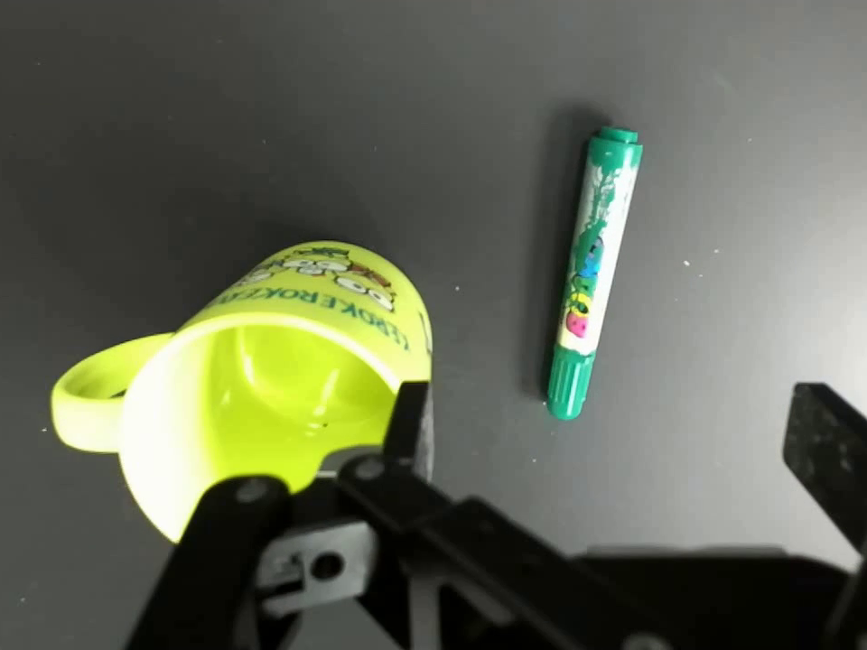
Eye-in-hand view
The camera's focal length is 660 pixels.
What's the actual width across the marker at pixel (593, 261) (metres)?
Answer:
0.018 metres.
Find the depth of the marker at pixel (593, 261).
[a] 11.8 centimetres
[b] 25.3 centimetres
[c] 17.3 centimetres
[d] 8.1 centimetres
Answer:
b
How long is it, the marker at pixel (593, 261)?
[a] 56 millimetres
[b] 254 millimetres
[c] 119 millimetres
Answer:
c
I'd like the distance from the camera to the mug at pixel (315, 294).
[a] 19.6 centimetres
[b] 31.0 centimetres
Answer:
a
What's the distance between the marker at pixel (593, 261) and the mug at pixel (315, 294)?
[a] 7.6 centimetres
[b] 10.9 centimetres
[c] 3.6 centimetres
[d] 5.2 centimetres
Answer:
b
